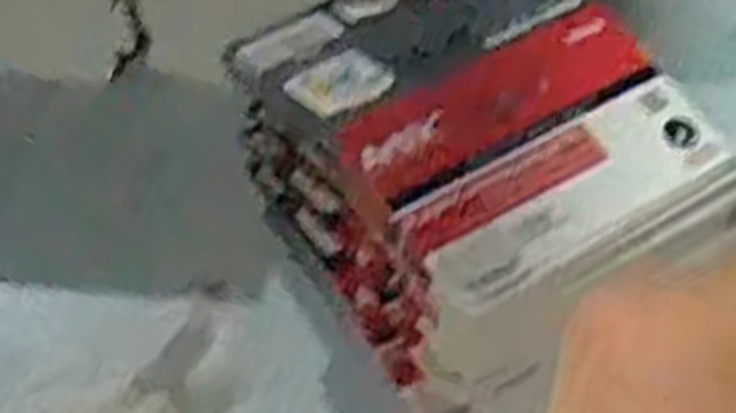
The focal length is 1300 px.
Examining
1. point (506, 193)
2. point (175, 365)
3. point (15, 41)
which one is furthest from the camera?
point (15, 41)

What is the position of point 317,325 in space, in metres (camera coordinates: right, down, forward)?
(-0.017, 0.040, 0.437)

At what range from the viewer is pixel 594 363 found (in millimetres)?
195

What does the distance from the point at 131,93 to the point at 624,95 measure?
209 mm

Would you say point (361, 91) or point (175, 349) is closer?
point (361, 91)

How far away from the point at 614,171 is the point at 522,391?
6.9 cm

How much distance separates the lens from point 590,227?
0.368 metres

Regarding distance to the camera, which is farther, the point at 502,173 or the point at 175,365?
the point at 175,365

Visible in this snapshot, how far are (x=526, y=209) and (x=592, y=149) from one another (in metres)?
0.030

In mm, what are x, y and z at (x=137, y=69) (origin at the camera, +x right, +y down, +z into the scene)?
(-91, -54, 509)

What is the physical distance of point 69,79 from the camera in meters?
0.513

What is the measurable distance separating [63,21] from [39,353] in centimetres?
14.1

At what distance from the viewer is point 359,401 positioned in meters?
0.416

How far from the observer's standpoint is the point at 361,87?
0.390m

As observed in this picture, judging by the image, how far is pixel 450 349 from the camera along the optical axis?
0.380m

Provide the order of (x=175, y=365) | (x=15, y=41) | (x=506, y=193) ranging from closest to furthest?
(x=506, y=193) < (x=175, y=365) < (x=15, y=41)

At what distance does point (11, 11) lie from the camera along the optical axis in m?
0.499

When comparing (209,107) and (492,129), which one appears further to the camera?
(209,107)

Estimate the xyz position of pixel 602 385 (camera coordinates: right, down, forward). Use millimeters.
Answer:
(34, 26, 193)

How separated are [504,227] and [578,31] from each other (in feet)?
0.248

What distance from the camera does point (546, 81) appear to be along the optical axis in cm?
39.5

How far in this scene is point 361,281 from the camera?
402 millimetres
